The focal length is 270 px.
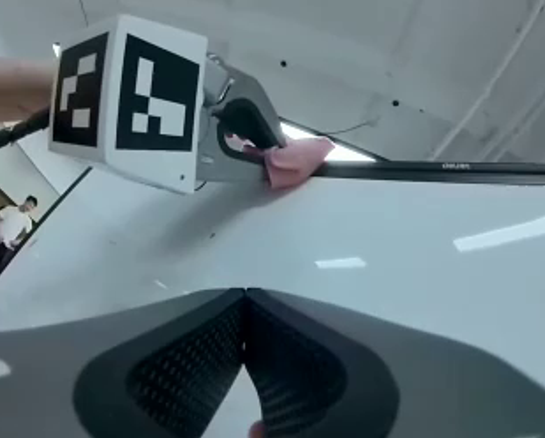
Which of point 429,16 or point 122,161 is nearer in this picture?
point 122,161

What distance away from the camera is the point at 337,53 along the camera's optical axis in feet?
6.468

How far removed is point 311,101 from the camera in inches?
96.66

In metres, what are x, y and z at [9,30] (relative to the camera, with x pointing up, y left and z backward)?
(2.295, 3.442, -1.943)

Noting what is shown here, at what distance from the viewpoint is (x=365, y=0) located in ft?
5.114

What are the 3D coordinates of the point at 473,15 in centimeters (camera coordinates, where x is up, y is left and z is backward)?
(135.6, -150.9, -134.5)

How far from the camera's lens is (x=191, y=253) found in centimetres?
22.3

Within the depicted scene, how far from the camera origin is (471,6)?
4.269 feet

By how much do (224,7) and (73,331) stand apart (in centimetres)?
268.2

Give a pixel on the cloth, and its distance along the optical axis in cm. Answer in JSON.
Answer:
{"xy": [297, 159], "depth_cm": 23.8}

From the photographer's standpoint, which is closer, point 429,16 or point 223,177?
point 223,177

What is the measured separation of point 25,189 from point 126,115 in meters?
6.766

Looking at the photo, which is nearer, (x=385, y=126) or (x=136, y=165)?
(x=136, y=165)

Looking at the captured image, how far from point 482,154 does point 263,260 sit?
89.02 inches

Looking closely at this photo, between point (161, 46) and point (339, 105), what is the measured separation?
2577mm

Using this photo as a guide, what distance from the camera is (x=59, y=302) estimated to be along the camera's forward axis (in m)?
0.237

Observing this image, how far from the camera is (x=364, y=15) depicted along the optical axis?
1653mm

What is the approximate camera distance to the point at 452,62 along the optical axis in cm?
168.8
